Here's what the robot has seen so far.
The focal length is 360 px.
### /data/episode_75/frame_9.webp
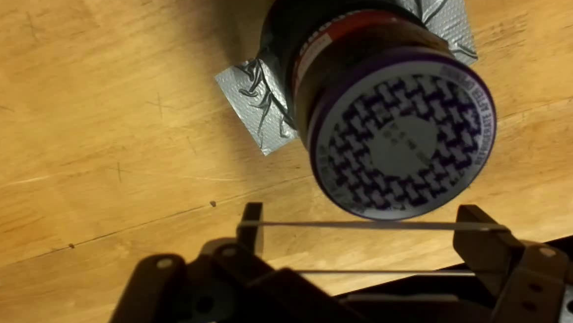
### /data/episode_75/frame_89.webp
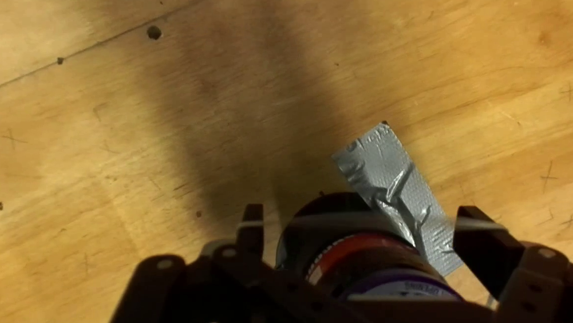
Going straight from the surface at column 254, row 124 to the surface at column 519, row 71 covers 195mm.
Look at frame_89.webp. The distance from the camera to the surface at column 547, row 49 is 257mm.
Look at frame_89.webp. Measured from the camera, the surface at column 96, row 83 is 255mm away.
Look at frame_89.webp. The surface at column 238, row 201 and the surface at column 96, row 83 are 129mm apart.
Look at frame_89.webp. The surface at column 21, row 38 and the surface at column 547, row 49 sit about 367mm from each other.
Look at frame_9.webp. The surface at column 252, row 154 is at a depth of 278mm.
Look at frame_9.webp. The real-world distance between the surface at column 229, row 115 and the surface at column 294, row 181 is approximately 75mm.
